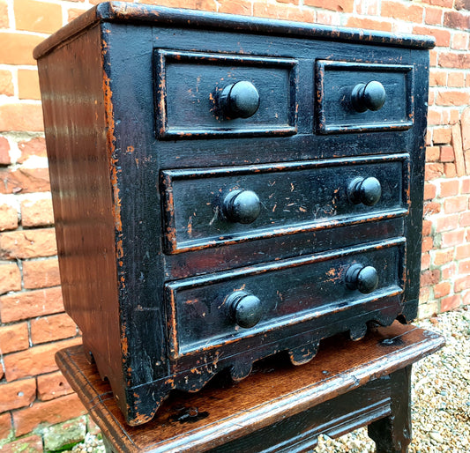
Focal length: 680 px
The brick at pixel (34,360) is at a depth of 132 cm.
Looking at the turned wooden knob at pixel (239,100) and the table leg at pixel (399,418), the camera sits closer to the turned wooden knob.
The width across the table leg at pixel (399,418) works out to 6 cm.
